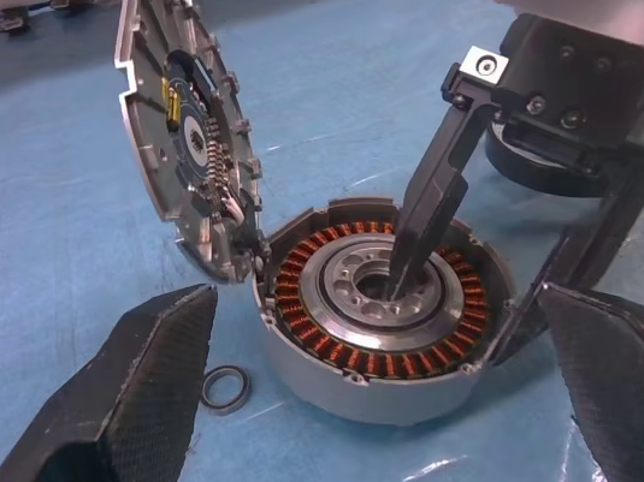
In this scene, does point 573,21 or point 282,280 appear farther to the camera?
point 282,280

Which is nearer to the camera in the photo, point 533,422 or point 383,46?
point 533,422

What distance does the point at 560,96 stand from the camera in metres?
0.13

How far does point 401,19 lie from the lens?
43.9 centimetres

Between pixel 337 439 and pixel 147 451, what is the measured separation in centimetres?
10.6

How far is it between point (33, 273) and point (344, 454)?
0.648 ft

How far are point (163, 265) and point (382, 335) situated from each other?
13.4 cm

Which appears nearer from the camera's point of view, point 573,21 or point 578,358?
point 578,358

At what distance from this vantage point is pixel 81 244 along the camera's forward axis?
26.6cm

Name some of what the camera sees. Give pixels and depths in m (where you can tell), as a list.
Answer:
- lid [181, 134]: 0.134 m
- motor housing [378, 314]: 0.167 m
- small loose ring [225, 386]

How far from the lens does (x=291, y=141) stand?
1.028 feet

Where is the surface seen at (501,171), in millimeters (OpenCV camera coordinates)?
(95, -37, 250)

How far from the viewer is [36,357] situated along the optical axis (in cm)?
21.0

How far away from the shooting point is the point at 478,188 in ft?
0.82

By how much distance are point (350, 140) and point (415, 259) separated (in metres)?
0.16

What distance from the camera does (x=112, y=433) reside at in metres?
0.06

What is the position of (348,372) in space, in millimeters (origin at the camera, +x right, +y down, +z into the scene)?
(8, 41, 146)

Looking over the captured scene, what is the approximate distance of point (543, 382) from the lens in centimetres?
16.3
